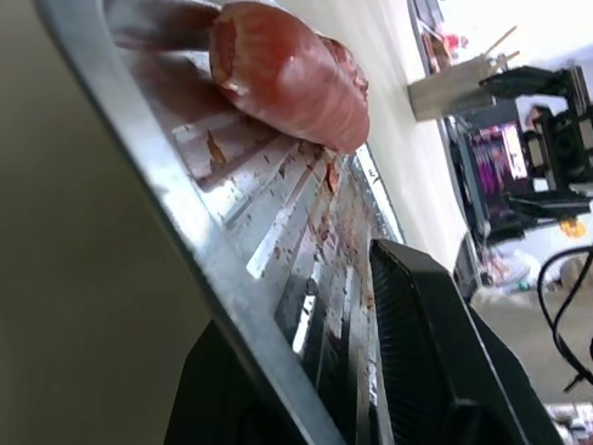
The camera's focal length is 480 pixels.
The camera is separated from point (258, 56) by 75 mm.
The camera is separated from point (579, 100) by 368 mm.
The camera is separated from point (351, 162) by 176 mm.
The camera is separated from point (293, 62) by 78 mm.
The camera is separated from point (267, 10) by 77 mm.
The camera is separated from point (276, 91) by 78 mm.
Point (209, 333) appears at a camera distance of 74 mm.
